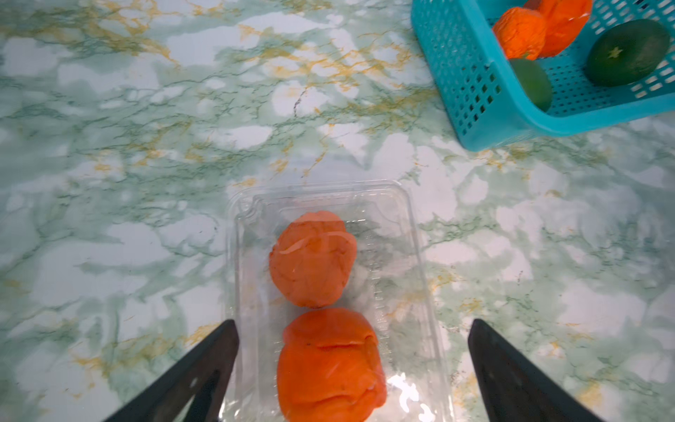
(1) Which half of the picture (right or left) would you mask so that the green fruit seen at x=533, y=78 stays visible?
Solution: Left
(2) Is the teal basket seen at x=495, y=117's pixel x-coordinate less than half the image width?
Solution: No
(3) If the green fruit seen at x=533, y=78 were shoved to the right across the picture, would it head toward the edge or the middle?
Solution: The edge
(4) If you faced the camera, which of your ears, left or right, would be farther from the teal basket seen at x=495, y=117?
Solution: Right
